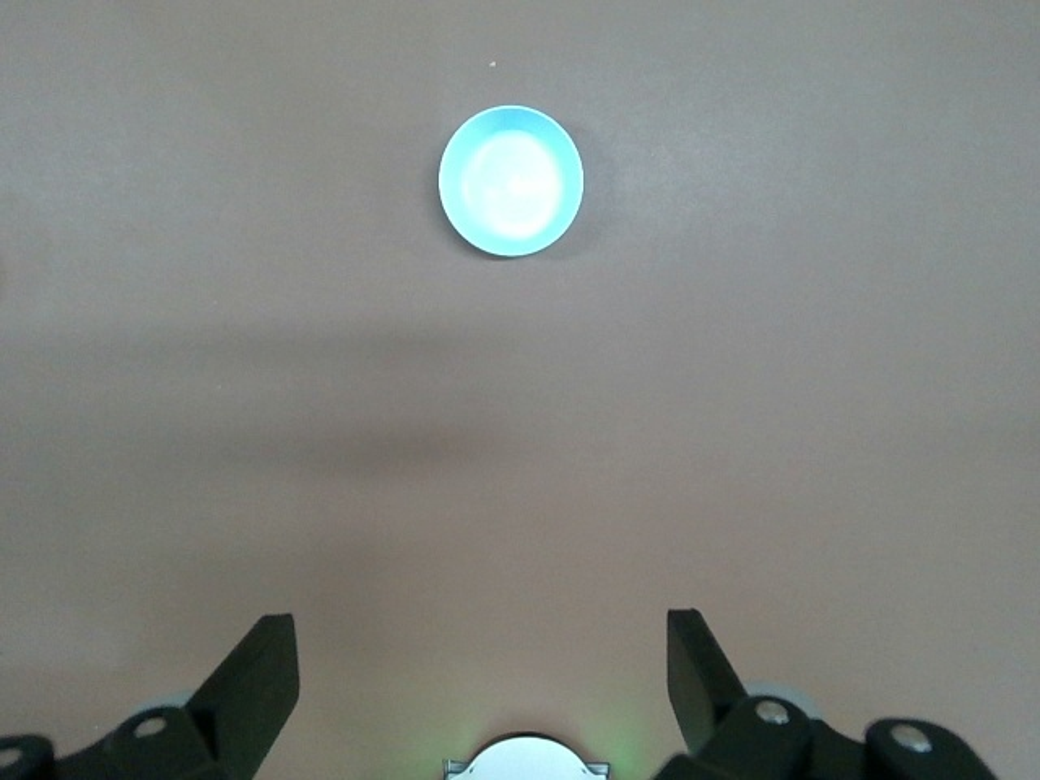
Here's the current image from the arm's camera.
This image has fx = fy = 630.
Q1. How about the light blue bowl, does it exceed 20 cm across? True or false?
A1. False

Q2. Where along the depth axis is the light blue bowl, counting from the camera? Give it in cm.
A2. 56

